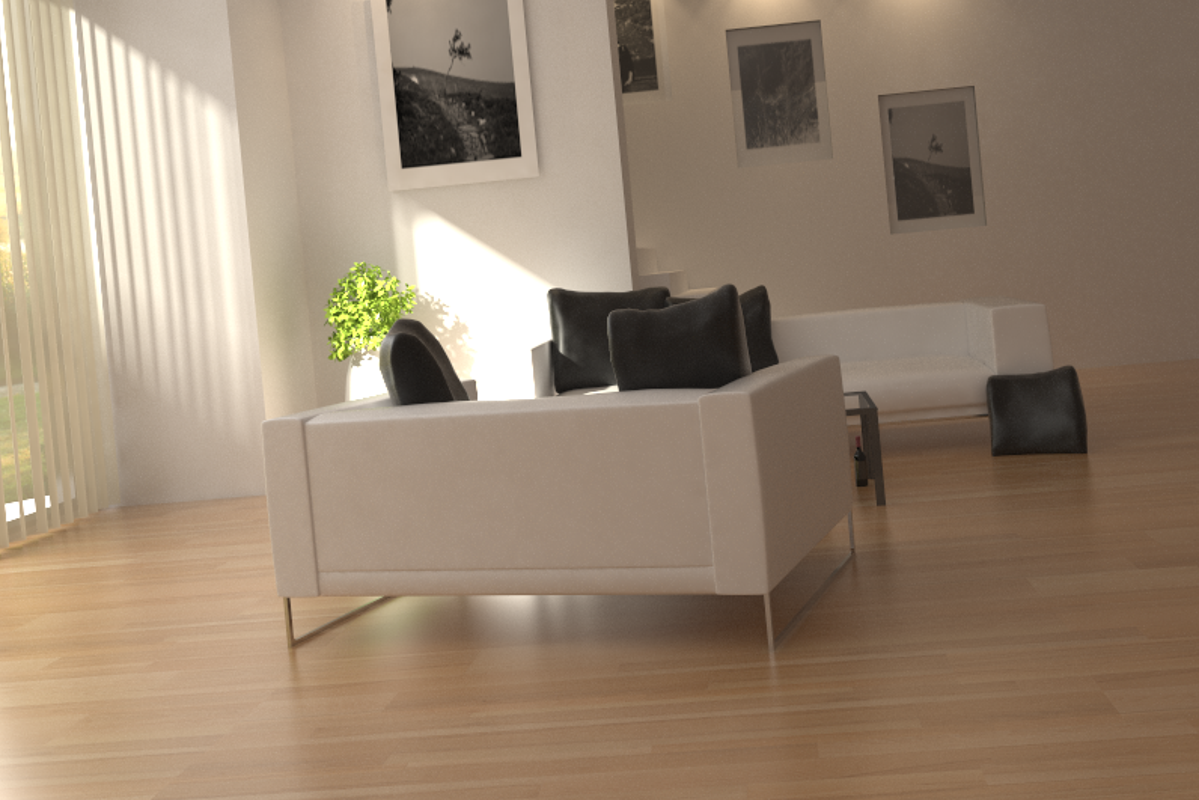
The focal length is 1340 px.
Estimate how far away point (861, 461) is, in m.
6.28
